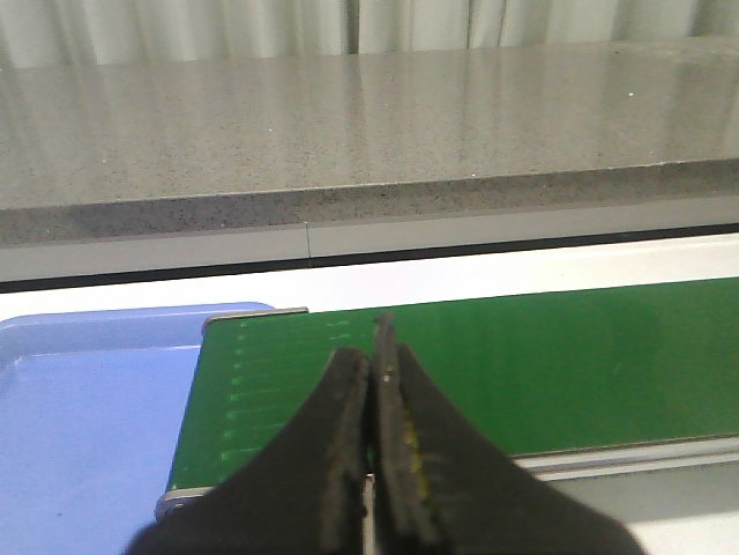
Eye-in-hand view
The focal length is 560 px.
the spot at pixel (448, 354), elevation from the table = 2.5in
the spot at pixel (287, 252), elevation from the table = 0.6in
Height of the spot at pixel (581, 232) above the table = 0.6in
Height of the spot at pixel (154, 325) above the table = 1.0in
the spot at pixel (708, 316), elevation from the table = 2.6in
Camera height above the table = 12.9in
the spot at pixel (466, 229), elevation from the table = 1.1in
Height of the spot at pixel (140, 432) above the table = 0.0in
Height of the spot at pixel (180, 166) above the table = 3.6in
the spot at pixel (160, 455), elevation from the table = 0.0in
